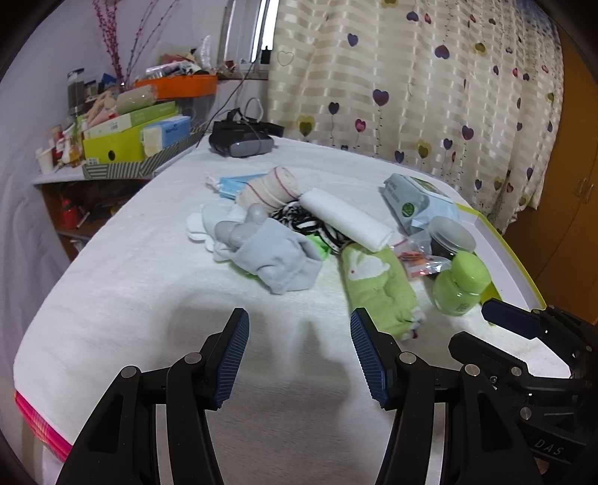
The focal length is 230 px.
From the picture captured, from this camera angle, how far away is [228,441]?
4.19 inches

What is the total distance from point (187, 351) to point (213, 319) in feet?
0.12

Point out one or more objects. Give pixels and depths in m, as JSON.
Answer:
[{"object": "folded green towel", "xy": [377, 285], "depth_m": 0.196}, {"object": "rolled white cloth", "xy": [346, 218], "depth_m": 0.224}, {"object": "green bottle", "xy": [462, 284], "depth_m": 0.188}, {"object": "beige striped roll", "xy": [271, 188], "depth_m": 0.243}, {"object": "headset", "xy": [243, 140], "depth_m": 0.433}, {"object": "black-and-white striped cloth", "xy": [303, 219], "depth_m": 0.248}]

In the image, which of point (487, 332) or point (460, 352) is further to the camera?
point (487, 332)

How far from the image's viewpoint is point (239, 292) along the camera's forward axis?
0.662ft

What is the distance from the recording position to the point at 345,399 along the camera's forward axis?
14.1 centimetres

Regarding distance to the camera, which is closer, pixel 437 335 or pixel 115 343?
pixel 115 343

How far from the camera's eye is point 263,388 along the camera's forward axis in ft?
0.46

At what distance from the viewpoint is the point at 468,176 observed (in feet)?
2.59

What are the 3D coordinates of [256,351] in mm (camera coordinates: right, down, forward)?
(-32, 75, 163)

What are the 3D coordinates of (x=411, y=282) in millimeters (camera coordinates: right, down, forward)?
(132, 34, 245)

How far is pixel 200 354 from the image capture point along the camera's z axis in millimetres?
77

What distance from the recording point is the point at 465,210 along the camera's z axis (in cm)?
39.6

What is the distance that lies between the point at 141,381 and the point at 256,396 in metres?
0.10

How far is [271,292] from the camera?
0.21m

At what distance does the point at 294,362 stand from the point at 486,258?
15.12 inches

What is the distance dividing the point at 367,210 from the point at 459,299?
0.21 metres

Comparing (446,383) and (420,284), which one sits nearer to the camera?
(446,383)
